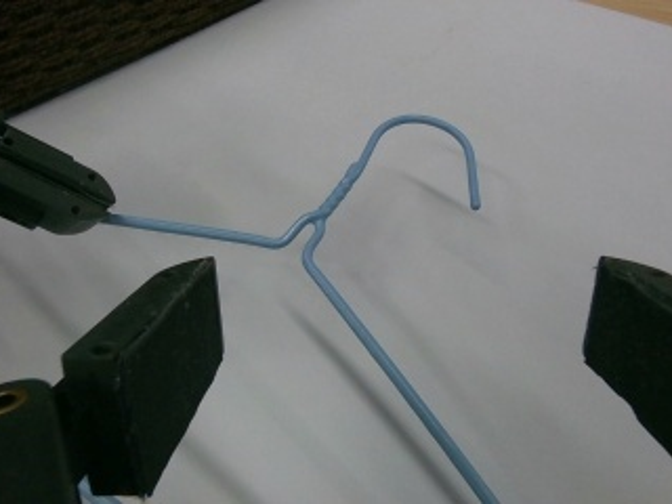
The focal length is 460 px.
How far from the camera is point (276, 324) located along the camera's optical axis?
20.1 cm

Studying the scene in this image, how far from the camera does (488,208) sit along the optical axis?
22.7 centimetres

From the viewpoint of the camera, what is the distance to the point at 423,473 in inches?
6.14

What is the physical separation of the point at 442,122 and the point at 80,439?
249 millimetres

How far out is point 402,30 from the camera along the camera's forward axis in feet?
1.154

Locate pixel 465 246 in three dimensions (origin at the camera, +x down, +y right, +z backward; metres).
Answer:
(-0.002, 0.061, -0.214)

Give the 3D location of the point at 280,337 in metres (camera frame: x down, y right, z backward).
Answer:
(0.036, -0.024, -0.197)

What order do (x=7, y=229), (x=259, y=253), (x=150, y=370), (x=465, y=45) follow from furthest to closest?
(x=465, y=45) → (x=7, y=229) → (x=259, y=253) → (x=150, y=370)

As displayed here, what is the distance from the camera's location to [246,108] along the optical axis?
12.14 inches

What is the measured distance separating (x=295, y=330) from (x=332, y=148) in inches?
4.79

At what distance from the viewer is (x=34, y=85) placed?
33.0 centimetres

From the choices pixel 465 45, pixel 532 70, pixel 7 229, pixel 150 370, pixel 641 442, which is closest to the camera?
pixel 150 370

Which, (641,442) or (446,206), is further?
(446,206)

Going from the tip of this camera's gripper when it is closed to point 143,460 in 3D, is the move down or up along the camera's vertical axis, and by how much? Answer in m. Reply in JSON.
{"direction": "down", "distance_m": 0.024}

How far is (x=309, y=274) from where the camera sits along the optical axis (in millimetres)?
211

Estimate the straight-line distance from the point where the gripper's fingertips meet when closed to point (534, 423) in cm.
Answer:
9.3

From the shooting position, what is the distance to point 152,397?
0.071 meters

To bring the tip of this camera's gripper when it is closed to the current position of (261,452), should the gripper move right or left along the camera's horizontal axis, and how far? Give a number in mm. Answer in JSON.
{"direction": "left", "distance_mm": 42}

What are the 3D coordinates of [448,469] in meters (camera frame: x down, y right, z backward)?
(0.075, 0.039, -0.156)

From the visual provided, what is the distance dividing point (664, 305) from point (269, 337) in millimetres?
152

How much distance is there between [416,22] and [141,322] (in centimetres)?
35.8

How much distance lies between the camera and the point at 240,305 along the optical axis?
0.690ft

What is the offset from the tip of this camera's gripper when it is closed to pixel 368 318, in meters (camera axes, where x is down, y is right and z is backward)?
(0.022, -0.001, -0.085)

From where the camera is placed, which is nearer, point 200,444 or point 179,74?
point 200,444

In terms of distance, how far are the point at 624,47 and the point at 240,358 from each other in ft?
1.058

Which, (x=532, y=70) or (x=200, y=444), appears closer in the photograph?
(x=200, y=444)

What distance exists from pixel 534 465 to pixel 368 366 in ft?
0.225
